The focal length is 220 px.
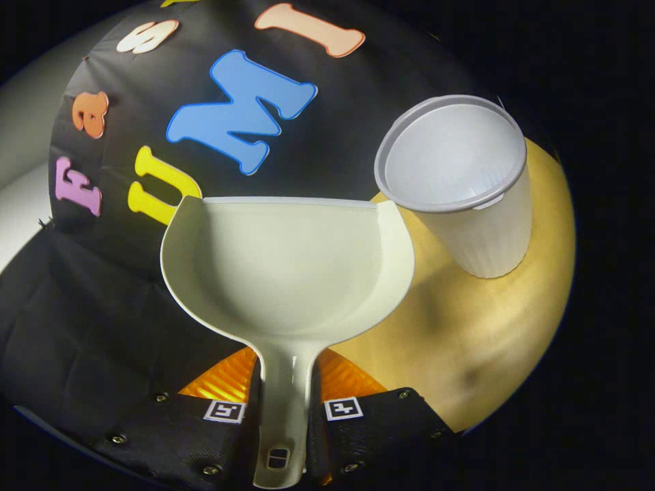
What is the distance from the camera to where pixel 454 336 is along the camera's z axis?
28.3 centimetres

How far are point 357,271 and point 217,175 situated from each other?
1.560 feet

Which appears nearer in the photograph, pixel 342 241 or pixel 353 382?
pixel 353 382

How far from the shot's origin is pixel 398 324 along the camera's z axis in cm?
36.9

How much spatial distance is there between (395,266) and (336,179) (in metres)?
0.458

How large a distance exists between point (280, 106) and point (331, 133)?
0.455 feet

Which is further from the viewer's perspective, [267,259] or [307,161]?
[307,161]

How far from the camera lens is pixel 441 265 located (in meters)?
0.370

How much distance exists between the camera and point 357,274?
0.166 m

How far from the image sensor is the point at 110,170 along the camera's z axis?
36.0 centimetres

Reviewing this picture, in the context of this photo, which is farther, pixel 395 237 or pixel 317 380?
pixel 395 237

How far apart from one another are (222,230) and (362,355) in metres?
0.365

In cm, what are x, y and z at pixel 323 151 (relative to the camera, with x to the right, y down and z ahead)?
(0.0, -26.1, 50.6)

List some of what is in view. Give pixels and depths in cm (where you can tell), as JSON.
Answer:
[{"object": "dustpan", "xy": [290, 273], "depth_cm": 15.8}, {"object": "white bin", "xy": [460, 184]}]

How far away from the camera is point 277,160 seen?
1.621 feet

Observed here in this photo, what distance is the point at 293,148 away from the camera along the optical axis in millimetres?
484

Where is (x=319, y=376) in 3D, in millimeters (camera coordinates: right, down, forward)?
(-1, 72, 93)

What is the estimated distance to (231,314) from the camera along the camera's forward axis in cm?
13.5
